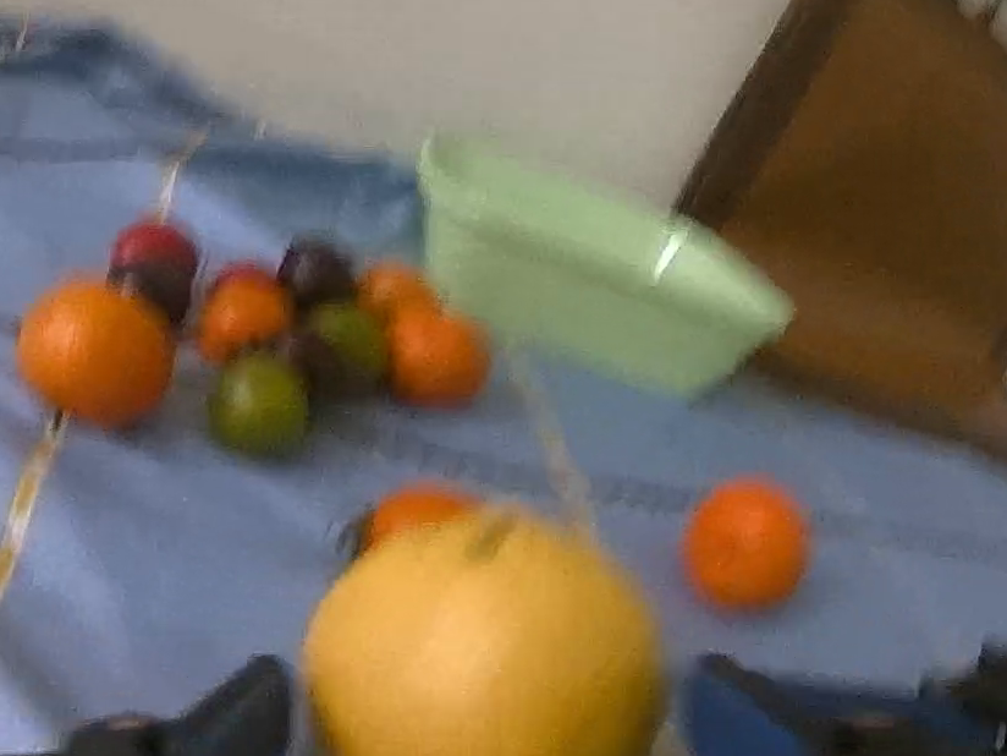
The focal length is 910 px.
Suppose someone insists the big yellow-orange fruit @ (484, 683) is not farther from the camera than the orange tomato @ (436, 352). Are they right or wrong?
Right.

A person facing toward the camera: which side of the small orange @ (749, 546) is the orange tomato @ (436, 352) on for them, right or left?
Right.

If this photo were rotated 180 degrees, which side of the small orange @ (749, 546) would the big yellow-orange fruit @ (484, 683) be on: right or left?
Right.

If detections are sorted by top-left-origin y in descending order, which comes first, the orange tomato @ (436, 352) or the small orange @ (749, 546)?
The small orange.

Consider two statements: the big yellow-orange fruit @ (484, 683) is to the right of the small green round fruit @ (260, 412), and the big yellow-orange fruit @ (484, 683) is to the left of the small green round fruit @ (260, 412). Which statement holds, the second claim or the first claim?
The first claim.

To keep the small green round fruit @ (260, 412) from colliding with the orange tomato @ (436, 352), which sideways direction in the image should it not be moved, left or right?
Right.

